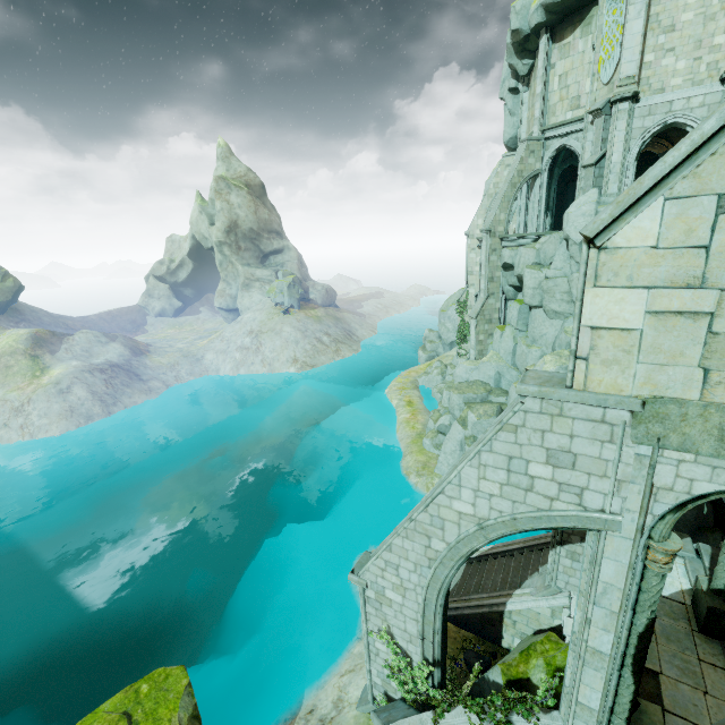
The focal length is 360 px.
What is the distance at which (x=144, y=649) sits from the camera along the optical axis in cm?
2117

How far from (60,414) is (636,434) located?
4501 cm

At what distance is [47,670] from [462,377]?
31810mm

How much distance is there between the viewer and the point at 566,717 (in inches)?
296

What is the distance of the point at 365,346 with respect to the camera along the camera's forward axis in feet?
192

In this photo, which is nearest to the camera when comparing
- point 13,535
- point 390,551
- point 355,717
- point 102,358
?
point 390,551

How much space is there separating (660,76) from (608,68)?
7.92 feet

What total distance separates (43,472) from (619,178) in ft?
152

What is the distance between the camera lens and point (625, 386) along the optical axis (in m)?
5.16

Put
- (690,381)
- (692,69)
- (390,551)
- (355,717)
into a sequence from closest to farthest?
(690,381) < (390,551) < (355,717) < (692,69)

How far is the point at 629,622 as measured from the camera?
20.7 feet

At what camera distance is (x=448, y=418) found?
26.7m

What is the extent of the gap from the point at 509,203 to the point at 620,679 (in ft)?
89.5

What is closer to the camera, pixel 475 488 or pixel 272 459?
pixel 475 488

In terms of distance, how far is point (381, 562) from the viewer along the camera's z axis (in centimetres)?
888

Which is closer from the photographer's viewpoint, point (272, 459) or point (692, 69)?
point (692, 69)

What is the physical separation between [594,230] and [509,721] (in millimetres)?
9789

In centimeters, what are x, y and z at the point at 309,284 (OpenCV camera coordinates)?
(-912, -1344, 6278)

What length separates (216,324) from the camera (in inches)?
2625

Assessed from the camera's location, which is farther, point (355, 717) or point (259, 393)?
point (259, 393)

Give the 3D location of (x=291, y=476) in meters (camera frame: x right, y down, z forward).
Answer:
(-6.34, 10.19, 32.44)

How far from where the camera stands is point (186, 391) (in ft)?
148

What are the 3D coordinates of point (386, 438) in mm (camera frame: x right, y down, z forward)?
(2072, 6506, 30844)
